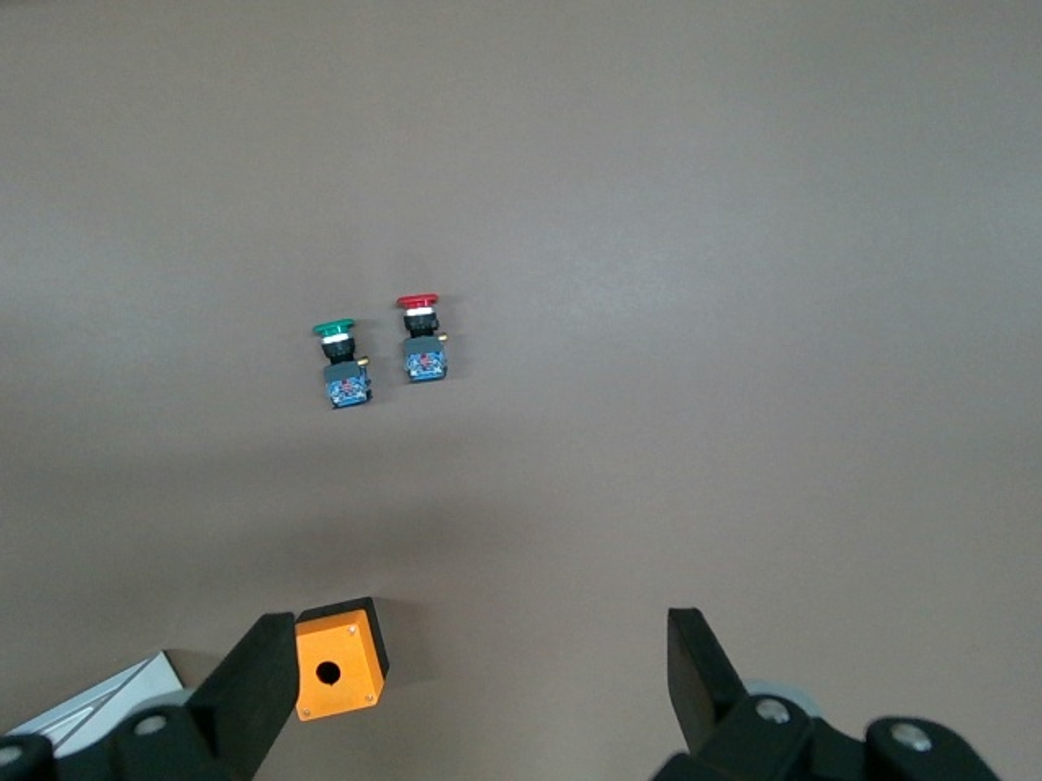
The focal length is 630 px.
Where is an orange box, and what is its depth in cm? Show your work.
Pixel: (334, 658)
Edges: (327, 612), (344, 714)
Size in the image = √((344 - 327)² + (714 - 612)²) = 103 px
Real size ≈ 9.0 cm
Distance = focal length · real size / size in the image = 630 · 9.0 / 103 = 55.0 cm
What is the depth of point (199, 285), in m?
0.59
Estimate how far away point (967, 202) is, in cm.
59.7
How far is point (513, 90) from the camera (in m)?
0.58
